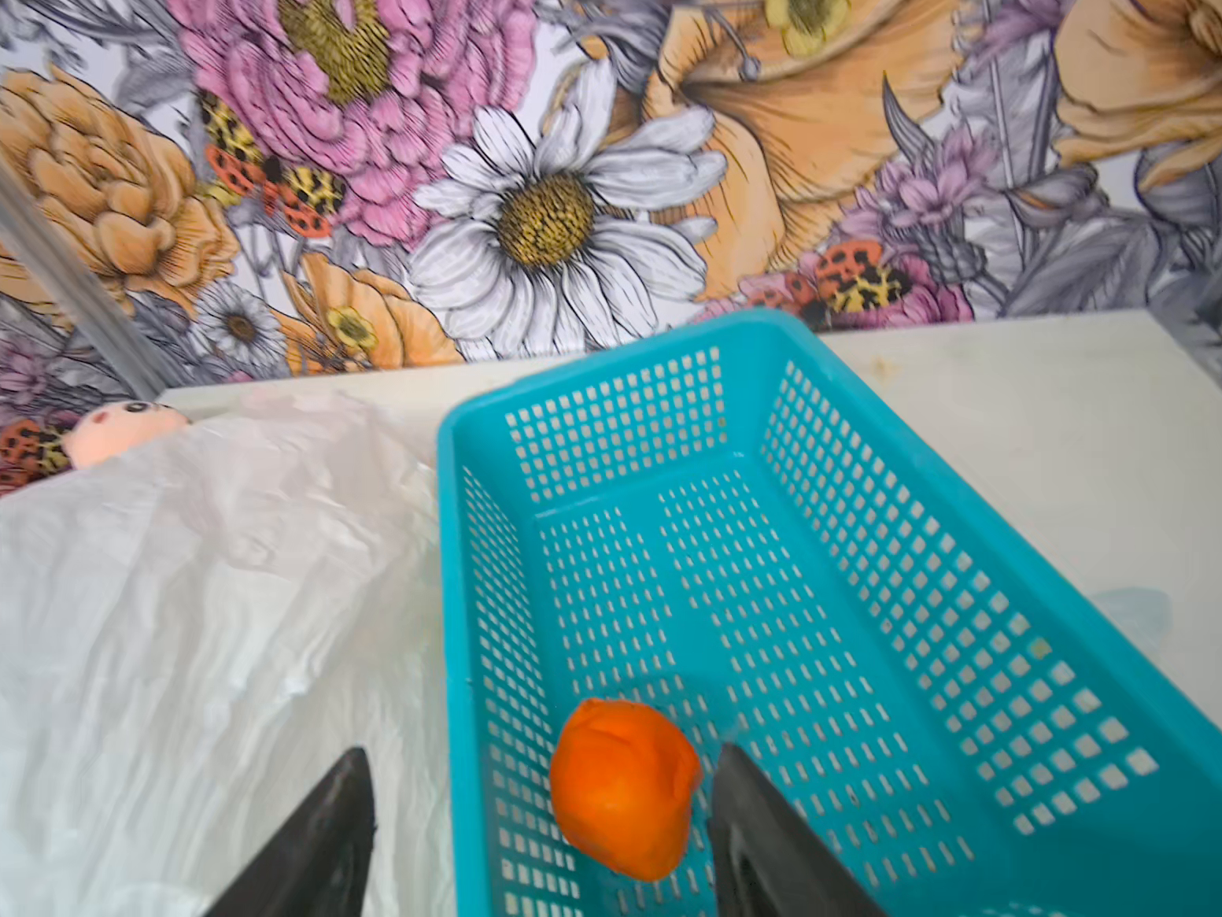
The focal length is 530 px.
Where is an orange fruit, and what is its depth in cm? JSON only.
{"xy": [626, 770], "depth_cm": 23.8}
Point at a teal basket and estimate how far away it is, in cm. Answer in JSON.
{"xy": [721, 551], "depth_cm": 38.0}
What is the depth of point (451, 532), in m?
0.31
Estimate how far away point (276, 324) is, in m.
0.69
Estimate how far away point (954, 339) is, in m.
0.47
